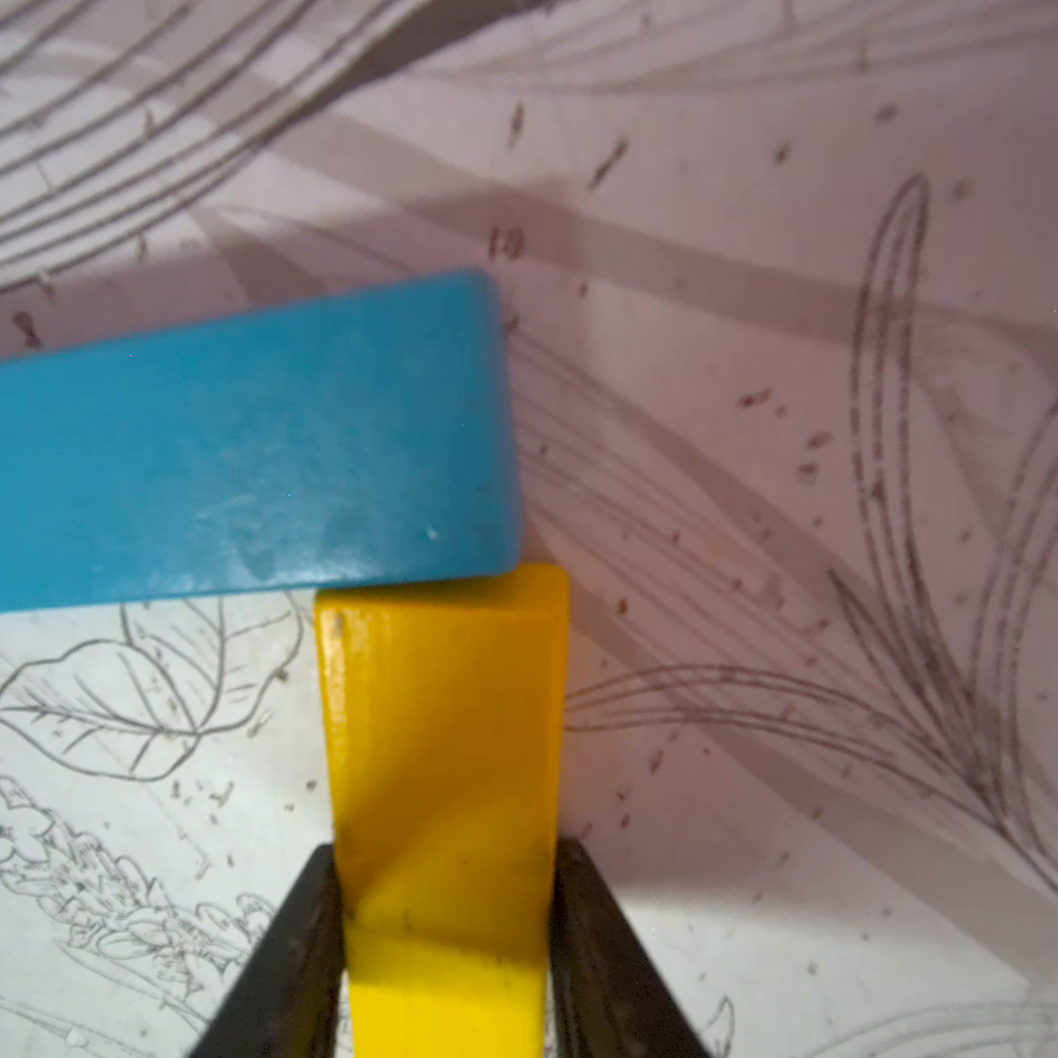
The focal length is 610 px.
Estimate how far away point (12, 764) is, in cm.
11.2
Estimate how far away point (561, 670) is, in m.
0.074
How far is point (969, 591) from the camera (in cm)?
7.6
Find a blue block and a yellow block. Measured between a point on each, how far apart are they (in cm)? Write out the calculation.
Blue block: pixel (283, 447), depth ≈ 6.8 cm
Yellow block: pixel (440, 662), depth ≈ 7.4 cm
Gap in the image plane ≈ 2.9 cm
Depth gap = 7.4 - 6.8 = 0.6 cm
Total distance = √(gap in the image plane² + depth gap²) = √(2.9² + 0.6²) = 3.0 cm
